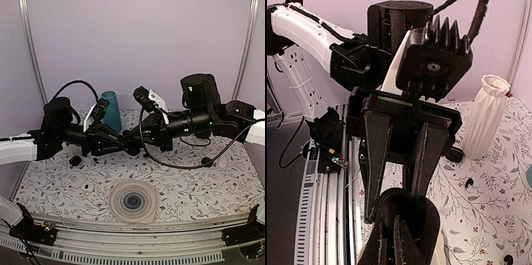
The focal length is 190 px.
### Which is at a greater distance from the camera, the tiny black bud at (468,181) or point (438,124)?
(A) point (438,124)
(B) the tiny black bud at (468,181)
(B) the tiny black bud at (468,181)

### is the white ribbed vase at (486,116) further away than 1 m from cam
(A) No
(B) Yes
(A) No

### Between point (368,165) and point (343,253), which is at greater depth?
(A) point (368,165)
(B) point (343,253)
(B) point (343,253)

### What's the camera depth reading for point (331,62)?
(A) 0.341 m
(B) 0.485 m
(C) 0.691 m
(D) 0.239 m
(D) 0.239 m

